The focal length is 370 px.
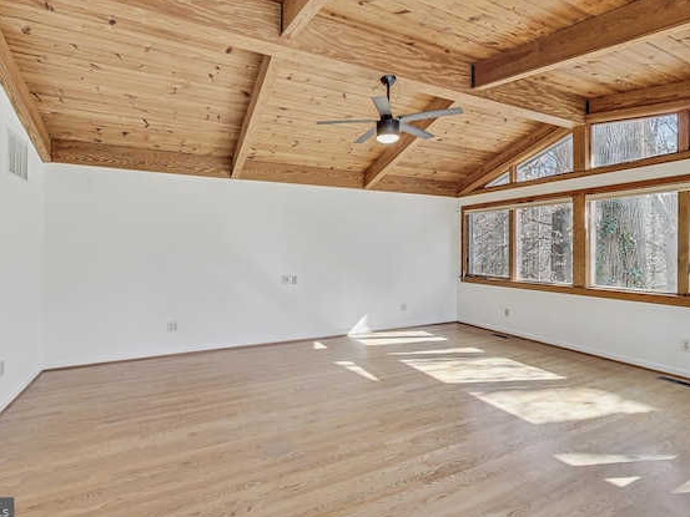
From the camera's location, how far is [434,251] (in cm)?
659

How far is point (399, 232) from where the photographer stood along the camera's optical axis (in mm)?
6250

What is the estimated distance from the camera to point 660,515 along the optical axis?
1.92 meters

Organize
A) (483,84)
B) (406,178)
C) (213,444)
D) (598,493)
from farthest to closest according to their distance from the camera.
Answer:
1. (406,178)
2. (483,84)
3. (213,444)
4. (598,493)

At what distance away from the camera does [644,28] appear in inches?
110

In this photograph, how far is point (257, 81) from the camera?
340 cm

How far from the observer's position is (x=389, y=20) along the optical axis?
2989 millimetres

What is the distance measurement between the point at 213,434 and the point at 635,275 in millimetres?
4831

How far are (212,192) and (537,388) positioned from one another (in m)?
4.24

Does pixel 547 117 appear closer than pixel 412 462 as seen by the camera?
No

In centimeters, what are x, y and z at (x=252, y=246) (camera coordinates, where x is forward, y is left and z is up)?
(498, 126, 17)

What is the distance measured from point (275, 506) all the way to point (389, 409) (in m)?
1.40

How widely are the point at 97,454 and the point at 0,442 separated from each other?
730mm

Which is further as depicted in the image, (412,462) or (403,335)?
(403,335)

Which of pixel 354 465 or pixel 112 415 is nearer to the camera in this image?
pixel 354 465

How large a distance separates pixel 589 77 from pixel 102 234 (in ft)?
18.3

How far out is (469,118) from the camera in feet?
15.8

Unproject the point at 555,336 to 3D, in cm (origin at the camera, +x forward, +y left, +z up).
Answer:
(520, -285, -107)

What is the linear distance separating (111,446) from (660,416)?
13.3ft

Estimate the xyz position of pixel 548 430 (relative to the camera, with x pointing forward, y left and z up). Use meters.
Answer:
(2.78, -1.47, -1.25)

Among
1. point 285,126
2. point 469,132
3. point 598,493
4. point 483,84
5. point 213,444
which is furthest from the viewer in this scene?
point 469,132

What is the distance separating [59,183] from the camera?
392 cm

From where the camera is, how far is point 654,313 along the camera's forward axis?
4.25 meters
